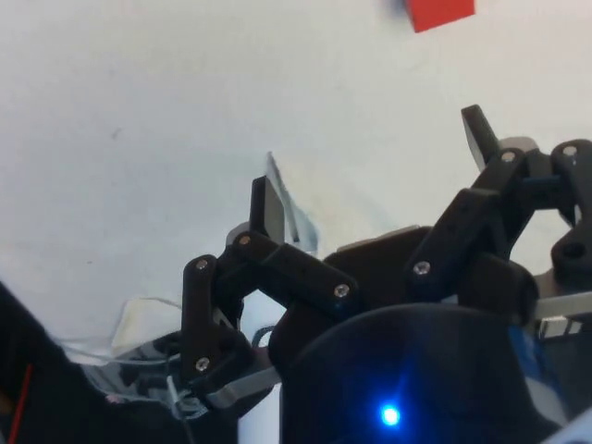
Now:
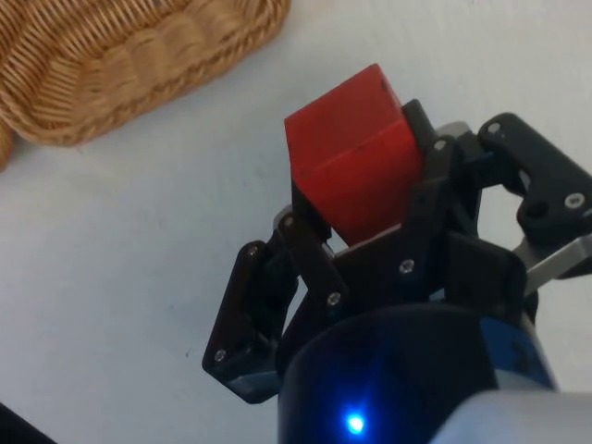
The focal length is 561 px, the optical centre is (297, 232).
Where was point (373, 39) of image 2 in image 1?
out of view
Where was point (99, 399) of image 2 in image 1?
[5, 171]
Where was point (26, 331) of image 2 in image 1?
out of view
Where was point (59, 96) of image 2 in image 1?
out of view
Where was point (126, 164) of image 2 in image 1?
out of view
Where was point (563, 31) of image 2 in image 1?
out of view
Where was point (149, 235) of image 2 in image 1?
out of view
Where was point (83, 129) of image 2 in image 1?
out of view
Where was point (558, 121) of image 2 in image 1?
out of view
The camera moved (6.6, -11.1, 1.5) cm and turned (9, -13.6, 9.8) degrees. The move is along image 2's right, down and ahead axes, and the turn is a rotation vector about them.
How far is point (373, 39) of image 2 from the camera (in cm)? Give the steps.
Same point in image 1: out of view, so can't triangulate
Depth ≈ 38.4 cm
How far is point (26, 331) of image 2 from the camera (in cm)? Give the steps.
Same point in image 1: out of view, so can't triangulate
Depth ≈ 56.0 cm
